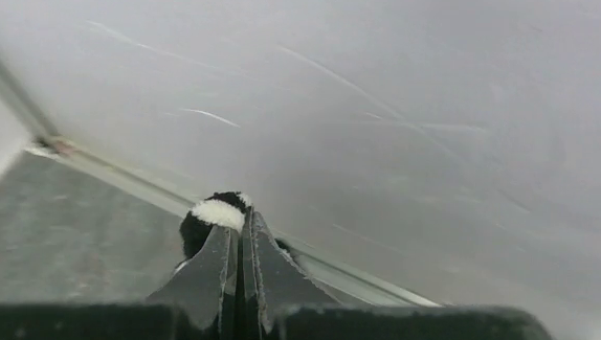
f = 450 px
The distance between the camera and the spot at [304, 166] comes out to 40 centimetres.
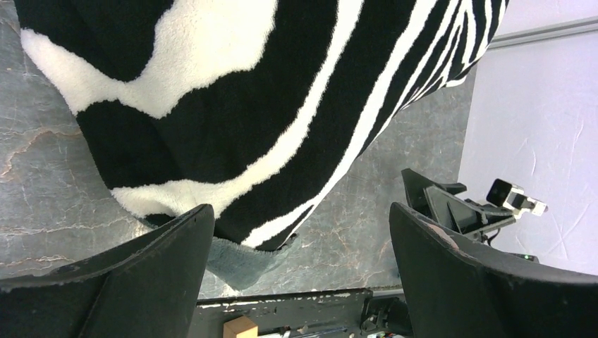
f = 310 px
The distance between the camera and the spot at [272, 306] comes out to 42 centimetres.
